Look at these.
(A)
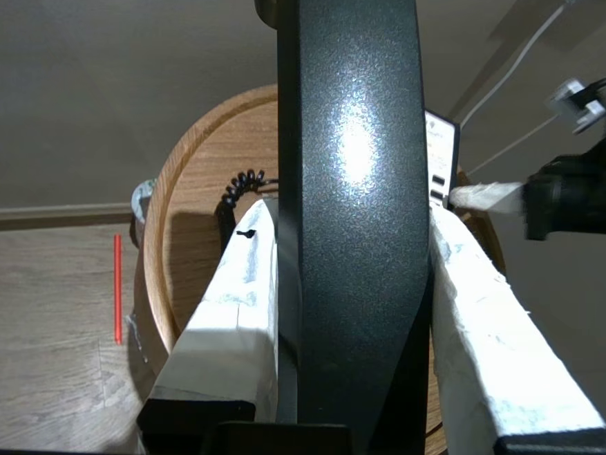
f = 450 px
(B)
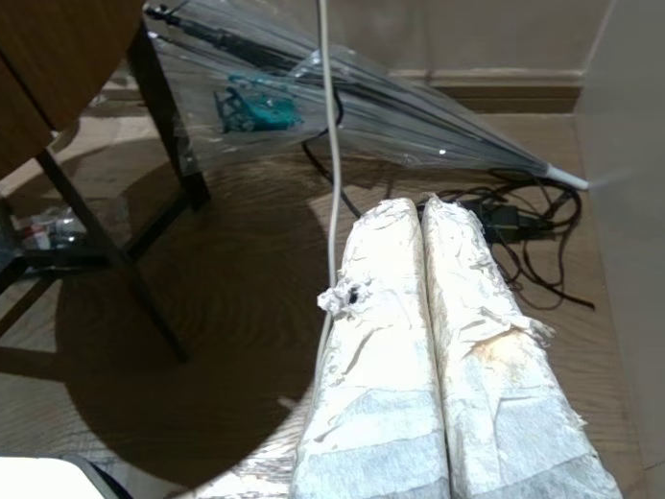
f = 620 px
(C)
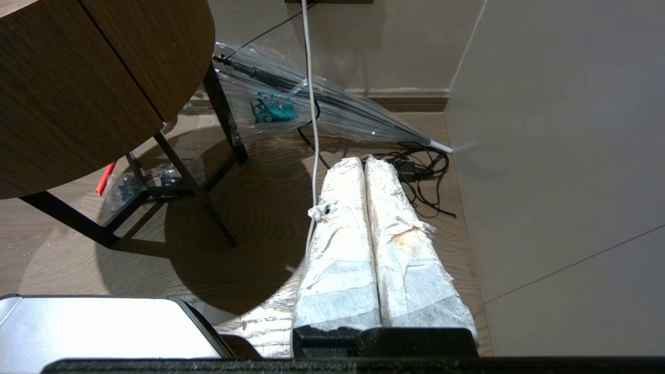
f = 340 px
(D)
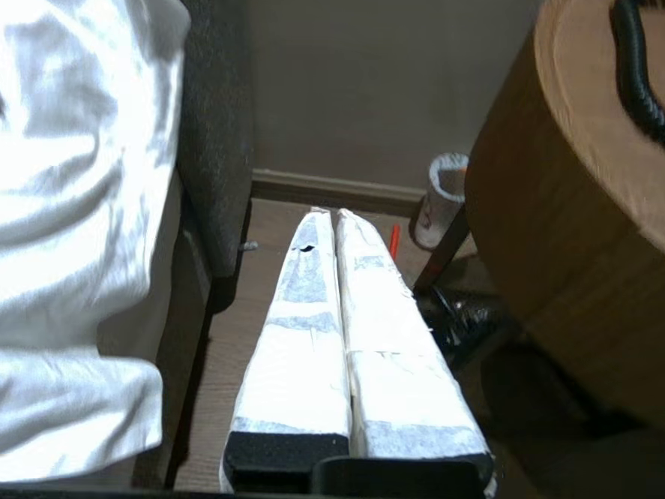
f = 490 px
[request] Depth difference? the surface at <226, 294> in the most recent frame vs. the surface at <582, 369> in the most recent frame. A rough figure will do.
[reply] 48 cm
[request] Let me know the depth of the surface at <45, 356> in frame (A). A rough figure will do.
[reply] 81 cm
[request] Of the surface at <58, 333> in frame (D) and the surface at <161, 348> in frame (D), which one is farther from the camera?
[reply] The surface at <161, 348> in frame (D)
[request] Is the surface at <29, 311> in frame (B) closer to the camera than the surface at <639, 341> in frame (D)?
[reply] No
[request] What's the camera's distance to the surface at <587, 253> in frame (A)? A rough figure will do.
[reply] 85 cm
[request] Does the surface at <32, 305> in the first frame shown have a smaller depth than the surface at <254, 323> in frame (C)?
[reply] No
